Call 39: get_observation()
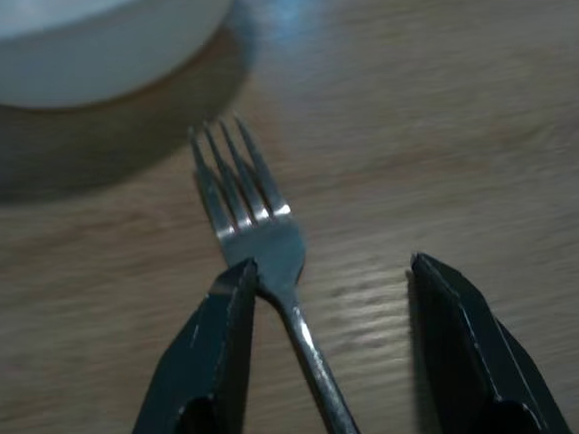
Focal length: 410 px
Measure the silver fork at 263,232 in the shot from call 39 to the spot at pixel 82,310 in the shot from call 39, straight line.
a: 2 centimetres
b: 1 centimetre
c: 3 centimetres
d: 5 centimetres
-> d
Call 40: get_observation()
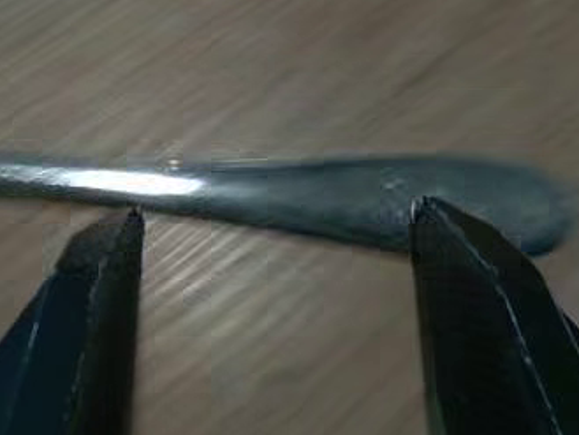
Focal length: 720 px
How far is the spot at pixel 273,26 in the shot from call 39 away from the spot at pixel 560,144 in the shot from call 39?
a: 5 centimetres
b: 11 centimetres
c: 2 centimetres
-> b
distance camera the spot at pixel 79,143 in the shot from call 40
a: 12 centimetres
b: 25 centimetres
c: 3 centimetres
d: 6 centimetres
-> a
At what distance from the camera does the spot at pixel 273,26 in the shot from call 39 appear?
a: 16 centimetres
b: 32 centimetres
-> a
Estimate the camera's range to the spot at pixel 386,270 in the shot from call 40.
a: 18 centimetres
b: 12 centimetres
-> b
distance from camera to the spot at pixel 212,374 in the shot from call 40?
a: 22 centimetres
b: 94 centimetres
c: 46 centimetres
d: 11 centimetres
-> d
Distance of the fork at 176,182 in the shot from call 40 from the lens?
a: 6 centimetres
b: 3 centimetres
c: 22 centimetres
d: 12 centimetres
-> d
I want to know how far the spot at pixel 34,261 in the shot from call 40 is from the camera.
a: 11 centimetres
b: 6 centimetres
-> a
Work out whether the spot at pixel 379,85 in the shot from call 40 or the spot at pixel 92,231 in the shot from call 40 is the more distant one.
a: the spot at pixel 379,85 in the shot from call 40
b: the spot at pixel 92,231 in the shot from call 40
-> a
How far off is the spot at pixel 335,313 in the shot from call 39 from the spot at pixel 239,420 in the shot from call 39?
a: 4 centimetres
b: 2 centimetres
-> a
